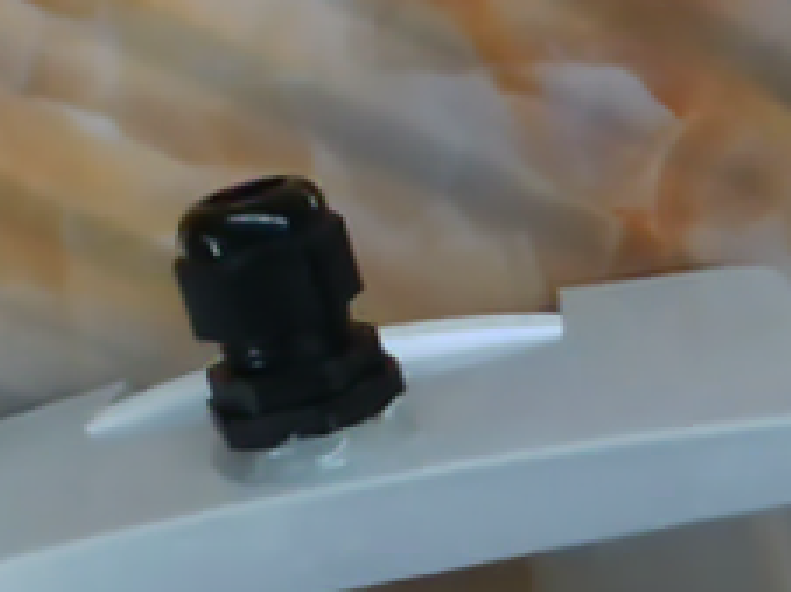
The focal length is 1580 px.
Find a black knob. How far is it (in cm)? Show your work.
Location: (306, 380)
Endpoints: (239, 188), (319, 431)
Size in the image = sqrt((319 - 239)^2 + (431 - 188)^2) = 256 px
Physical size: about 3.5 cm
Distance = focal length * physical size / size in the image = 1580 * 3.5 / 256 = 21.6 cm
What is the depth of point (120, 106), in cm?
28.8
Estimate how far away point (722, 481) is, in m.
0.21
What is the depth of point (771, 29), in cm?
27.5
